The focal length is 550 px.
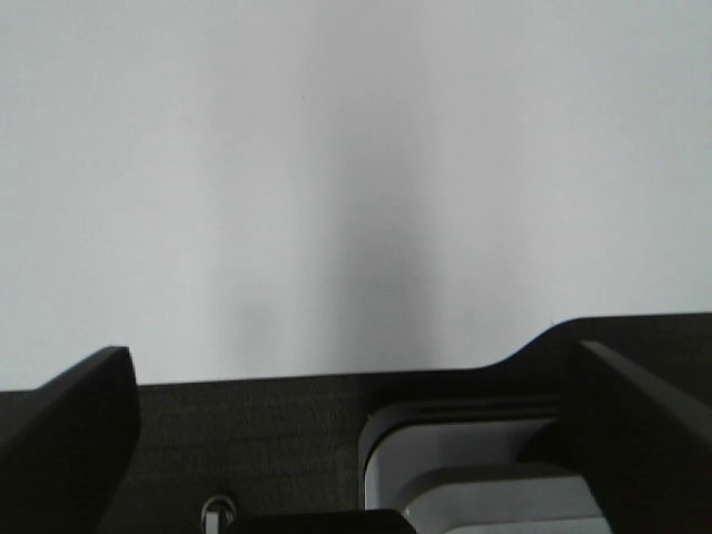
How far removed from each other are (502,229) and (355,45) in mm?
126

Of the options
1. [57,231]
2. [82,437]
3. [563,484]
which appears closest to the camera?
[82,437]

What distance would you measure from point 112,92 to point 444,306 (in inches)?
8.09

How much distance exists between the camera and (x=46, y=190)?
28.3cm

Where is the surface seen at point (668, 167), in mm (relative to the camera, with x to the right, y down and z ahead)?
(171, -41, 302)

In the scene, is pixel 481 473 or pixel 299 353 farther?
pixel 481 473

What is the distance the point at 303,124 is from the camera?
0.292 meters

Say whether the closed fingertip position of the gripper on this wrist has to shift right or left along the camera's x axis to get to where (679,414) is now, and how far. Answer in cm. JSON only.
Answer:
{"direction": "right", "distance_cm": 5.1}

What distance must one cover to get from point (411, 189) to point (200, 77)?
4.93 inches

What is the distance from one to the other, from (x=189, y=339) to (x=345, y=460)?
786mm

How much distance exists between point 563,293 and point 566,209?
0.045m

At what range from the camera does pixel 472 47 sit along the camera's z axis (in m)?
0.298

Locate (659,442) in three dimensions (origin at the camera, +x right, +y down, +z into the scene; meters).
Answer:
(0.049, 0.032, 0.089)

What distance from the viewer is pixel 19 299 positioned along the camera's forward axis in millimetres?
280

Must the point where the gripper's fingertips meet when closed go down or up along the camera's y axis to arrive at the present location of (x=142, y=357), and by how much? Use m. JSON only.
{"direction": "down", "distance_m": 0.027}

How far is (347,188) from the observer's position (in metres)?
0.291

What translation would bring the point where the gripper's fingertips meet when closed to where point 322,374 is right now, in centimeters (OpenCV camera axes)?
(-1.6, 3.7, 16.5)

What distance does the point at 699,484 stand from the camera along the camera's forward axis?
79 mm

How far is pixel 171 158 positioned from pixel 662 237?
26.5cm

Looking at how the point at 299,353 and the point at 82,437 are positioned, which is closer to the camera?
the point at 82,437

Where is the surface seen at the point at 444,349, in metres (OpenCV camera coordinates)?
(0.048, 0.056, 0.290)

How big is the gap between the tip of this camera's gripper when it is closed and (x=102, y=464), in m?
0.051

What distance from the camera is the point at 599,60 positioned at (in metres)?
0.302

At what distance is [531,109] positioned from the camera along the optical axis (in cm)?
29.8

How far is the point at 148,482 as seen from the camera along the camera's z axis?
98.6 cm

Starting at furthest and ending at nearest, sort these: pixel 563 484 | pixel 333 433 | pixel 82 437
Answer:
pixel 333 433
pixel 563 484
pixel 82 437

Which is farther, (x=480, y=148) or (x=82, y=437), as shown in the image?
(x=480, y=148)
